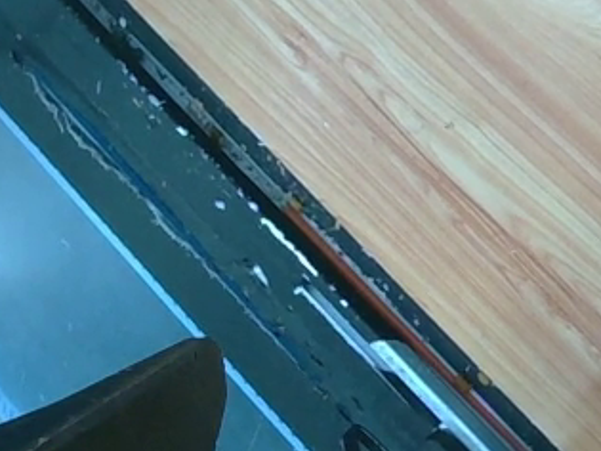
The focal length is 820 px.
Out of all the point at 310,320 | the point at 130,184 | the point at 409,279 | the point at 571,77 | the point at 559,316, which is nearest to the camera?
the point at 571,77

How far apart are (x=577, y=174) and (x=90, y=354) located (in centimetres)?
46.7

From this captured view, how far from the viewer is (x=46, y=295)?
677 millimetres

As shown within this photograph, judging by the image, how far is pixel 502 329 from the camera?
34.3cm

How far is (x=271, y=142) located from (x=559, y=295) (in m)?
0.166

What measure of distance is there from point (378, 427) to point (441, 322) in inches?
3.64

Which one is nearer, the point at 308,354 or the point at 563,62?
the point at 563,62

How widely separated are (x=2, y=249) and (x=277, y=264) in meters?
0.330

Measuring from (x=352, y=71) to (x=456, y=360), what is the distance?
0.458ft

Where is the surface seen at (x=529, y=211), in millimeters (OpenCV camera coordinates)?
(89, -6, 310)

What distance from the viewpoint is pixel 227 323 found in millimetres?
499

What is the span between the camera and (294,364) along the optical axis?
18.31 inches

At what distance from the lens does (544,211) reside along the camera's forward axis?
305 mm

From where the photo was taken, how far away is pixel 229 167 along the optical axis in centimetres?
45.6

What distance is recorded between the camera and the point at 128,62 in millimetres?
486

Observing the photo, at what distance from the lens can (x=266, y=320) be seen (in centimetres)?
47.1

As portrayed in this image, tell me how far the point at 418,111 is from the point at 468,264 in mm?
68

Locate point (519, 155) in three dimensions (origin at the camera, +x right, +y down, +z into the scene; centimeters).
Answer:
(8.3, -2.7, 30.5)

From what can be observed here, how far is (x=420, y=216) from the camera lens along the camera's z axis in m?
0.356

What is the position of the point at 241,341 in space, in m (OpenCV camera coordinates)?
(-0.032, 0.068, 0.496)

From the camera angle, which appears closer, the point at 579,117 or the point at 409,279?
the point at 579,117

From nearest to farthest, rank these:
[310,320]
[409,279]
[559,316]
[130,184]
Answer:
1. [559,316]
2. [409,279]
3. [310,320]
4. [130,184]

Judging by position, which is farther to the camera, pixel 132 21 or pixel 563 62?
pixel 132 21
